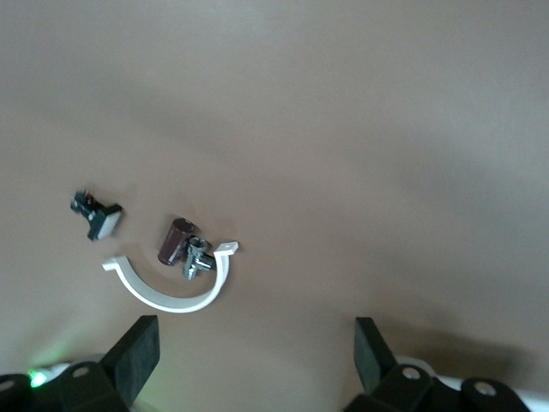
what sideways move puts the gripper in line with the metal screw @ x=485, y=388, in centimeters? Right by 7.2 centimeters
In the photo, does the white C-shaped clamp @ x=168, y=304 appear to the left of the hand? Yep
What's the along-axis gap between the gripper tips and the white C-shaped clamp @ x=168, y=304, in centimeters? 31.0 centimeters
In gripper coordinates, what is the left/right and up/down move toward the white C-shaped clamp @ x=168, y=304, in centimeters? Left by 14.8 centimeters and down by 10.3 centimeters
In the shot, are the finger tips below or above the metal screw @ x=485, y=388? Above
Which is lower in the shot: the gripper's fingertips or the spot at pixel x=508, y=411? The spot at pixel x=508, y=411
